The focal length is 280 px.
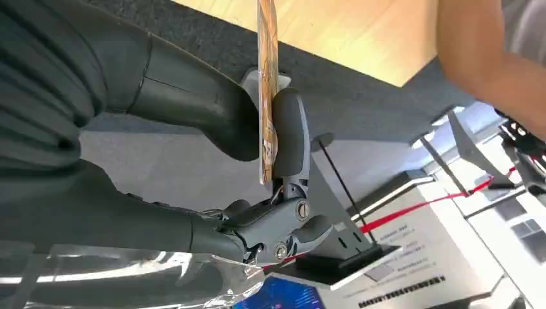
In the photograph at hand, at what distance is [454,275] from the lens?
14.620 feet

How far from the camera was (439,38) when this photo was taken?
45.6 centimetres

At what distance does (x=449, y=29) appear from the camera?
1.411ft

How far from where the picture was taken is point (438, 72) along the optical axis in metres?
2.320

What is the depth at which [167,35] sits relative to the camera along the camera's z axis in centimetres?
105.1
